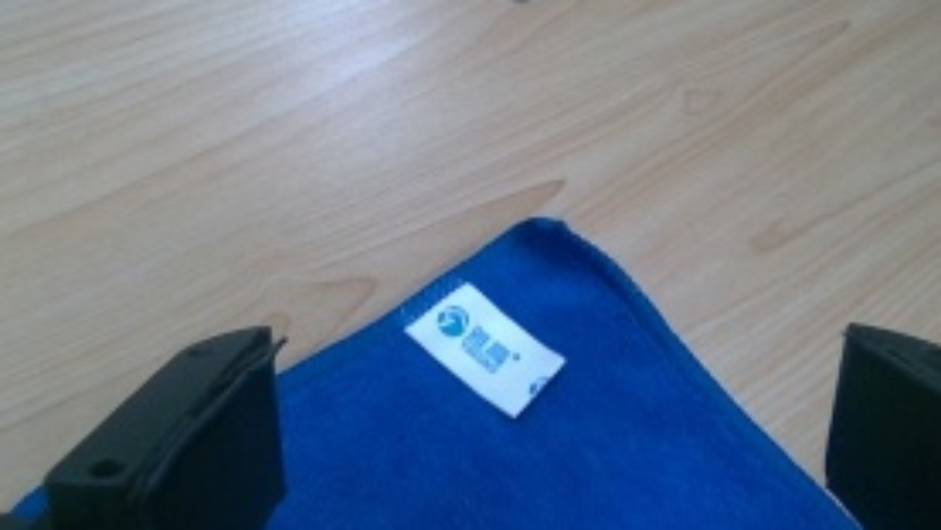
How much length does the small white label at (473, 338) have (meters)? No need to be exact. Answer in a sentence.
The estimated length of the small white label at (473, 338) is 0.03 metres.
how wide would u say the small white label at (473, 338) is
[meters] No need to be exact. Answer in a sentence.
The width across the small white label at (473, 338) works out to 0.02 metres.
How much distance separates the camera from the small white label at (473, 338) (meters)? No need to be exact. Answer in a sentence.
The depth of the small white label at (473, 338) is 0.19 metres.
